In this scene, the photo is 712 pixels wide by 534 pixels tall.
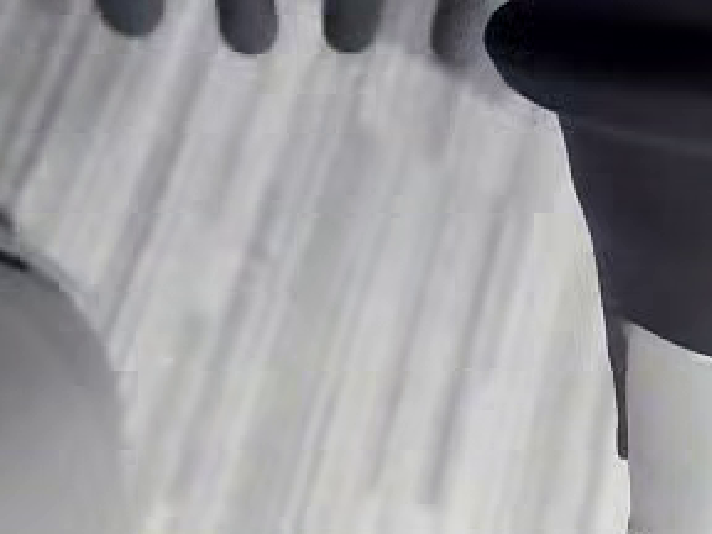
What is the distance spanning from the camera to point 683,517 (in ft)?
0.47

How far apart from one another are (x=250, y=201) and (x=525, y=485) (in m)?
0.40

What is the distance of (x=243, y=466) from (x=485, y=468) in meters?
0.25

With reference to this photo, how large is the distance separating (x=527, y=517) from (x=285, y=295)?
345 mm

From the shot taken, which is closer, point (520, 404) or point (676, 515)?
point (676, 515)

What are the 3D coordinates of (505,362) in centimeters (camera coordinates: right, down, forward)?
(15.0, 9.3, 76.3)

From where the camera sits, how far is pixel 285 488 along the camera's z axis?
2.146 feet

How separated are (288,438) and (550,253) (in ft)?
1.11

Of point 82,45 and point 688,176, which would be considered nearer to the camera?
point 688,176

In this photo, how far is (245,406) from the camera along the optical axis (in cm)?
63.6

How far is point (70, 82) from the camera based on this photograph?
21.66 inches

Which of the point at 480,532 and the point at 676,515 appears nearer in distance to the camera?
the point at 676,515

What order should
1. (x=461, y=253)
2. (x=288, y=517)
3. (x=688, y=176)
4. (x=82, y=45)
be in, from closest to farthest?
(x=688, y=176) → (x=82, y=45) → (x=288, y=517) → (x=461, y=253)

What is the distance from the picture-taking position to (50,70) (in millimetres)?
542

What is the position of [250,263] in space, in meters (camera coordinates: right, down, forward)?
(-0.089, -0.004, 0.631)

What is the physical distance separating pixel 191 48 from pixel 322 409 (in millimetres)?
332

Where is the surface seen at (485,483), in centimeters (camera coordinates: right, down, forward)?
(12.6, 20.7, 74.9)

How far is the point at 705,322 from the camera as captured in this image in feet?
0.36

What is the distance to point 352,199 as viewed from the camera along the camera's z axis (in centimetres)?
67.7

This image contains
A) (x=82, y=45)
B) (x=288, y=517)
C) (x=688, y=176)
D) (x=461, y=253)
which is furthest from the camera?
(x=461, y=253)

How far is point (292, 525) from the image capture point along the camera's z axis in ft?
2.16

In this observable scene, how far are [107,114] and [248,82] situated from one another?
125mm

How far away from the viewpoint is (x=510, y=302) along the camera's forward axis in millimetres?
767
